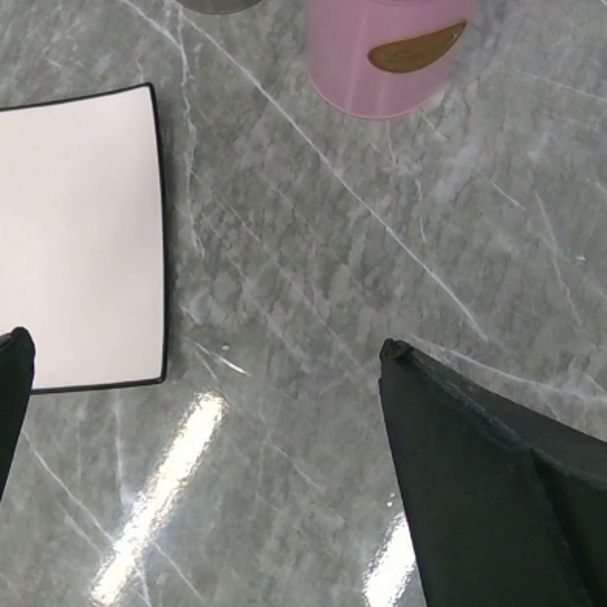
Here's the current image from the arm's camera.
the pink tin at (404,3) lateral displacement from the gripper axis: 9.3cm right
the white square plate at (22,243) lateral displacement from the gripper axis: 14.7cm left
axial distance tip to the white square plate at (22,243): 21.6cm
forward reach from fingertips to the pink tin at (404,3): 22.2cm
